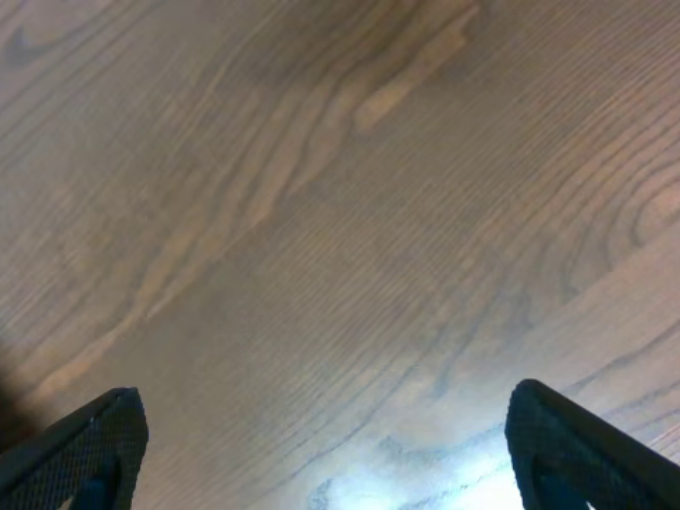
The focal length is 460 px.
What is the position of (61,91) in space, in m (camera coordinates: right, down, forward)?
(-0.243, -0.143, 0.390)

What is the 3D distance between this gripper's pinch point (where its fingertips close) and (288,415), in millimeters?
264

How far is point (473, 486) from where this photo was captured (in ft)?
1.04

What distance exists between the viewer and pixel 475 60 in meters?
0.32

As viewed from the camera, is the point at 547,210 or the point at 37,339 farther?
the point at 37,339

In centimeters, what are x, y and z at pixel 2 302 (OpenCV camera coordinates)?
(-30.0, 4.2, 39.5)

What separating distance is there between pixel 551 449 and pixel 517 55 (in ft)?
1.01

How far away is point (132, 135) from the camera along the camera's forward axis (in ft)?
1.23

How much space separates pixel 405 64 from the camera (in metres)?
0.33

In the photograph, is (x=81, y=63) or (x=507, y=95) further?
(x=81, y=63)

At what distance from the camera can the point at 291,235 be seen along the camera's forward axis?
0.35 meters

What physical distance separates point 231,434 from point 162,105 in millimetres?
268

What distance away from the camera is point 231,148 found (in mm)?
357

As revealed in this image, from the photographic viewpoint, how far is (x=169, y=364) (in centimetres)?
36.2

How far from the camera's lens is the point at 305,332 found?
34.1 cm

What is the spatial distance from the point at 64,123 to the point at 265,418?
30.3 centimetres

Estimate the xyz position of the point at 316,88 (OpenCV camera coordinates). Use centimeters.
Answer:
(-1.8, -12.5, 34.5)

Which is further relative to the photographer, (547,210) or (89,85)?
(89,85)

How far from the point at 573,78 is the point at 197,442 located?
380 millimetres

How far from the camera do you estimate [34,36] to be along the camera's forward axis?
39.7 centimetres

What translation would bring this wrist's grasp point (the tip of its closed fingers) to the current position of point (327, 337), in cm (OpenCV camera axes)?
(-0.6, 2.6, 24.3)

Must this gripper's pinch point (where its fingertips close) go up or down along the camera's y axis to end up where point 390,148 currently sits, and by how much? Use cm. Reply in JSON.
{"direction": "up", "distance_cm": 11.2}

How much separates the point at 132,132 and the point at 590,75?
34.6 cm

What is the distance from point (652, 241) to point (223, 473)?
34.4 centimetres

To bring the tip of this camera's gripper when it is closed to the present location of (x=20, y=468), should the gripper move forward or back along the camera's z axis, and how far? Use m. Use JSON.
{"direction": "back", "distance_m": 0.034}
